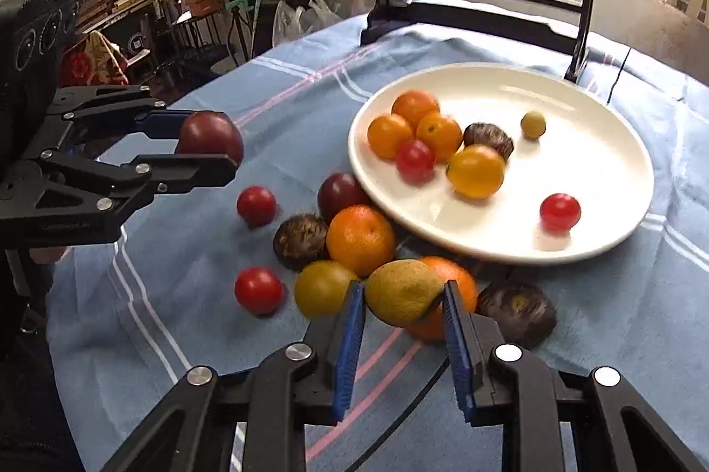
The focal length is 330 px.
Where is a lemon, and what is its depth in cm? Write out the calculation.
Position in the image: (400, 290)
Opposite edges: (379, 319), (422, 262)
Size in pixels = √((422 - 379)² + (319 - 262)²) = 71 px
True size ≈ 2.6 cm
Distance = focal length · true size / size in pixels = 330 · 2.6 / 71 = 12.1 cm
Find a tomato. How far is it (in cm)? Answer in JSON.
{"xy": [559, 210], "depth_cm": 20.1}
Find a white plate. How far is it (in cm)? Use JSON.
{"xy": [589, 154], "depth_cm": 27.1}
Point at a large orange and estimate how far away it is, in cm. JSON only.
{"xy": [362, 241], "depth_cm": 19.3}
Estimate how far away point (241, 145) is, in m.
0.160
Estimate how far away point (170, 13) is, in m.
2.665
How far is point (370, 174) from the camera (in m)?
0.244
